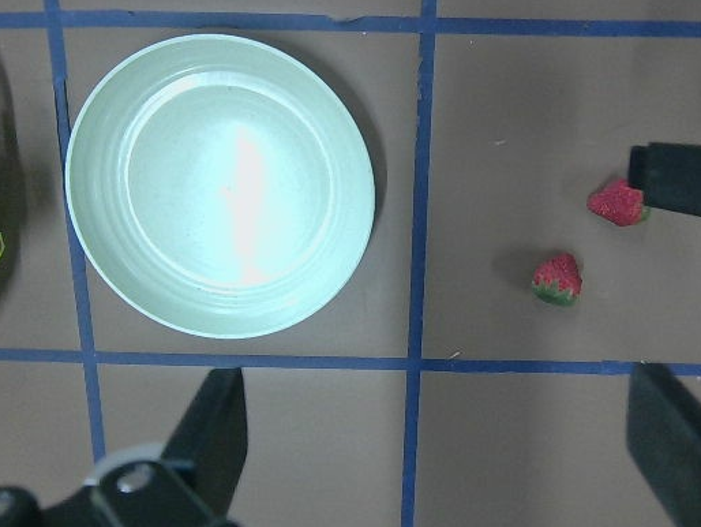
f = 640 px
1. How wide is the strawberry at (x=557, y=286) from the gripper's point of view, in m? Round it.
0.03m.
